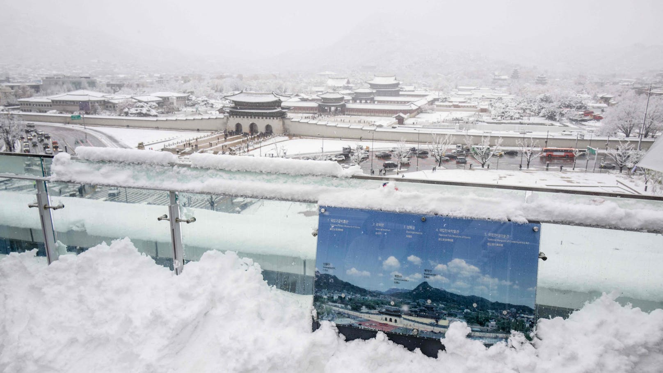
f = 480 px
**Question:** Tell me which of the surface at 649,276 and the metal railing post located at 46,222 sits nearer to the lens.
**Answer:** The nearer one is the surface at 649,276.

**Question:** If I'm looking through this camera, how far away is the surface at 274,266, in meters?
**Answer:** Roughly 2.70 m.

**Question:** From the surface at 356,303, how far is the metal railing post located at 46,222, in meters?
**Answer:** Close to 1.97 m.

